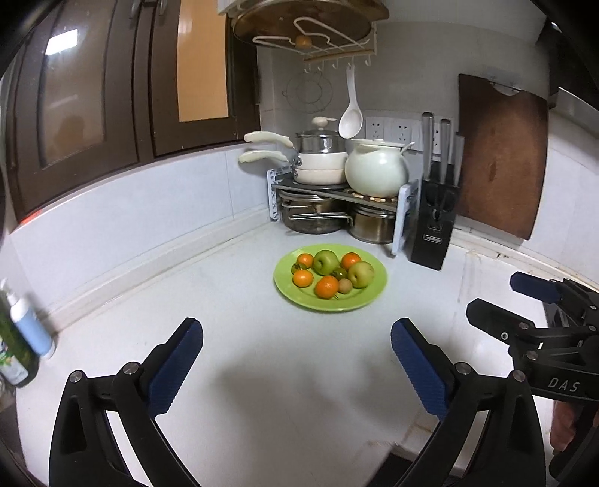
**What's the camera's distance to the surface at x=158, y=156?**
0.468 meters

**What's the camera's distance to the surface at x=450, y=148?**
0.315 meters

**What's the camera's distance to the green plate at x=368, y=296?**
0.384 meters

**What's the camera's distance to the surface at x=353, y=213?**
0.589 meters

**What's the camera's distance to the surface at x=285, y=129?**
0.650 meters

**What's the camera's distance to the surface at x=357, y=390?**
0.248 meters

